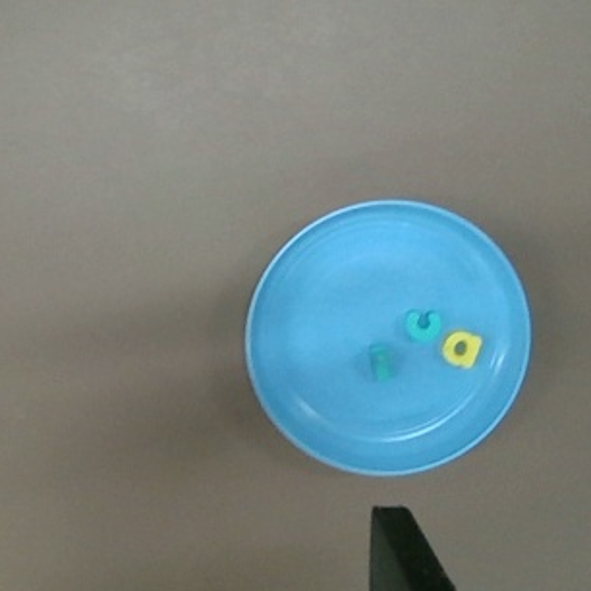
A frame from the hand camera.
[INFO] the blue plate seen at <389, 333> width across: 19.8 centimeters.
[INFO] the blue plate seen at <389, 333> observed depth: 54.1 centimeters.
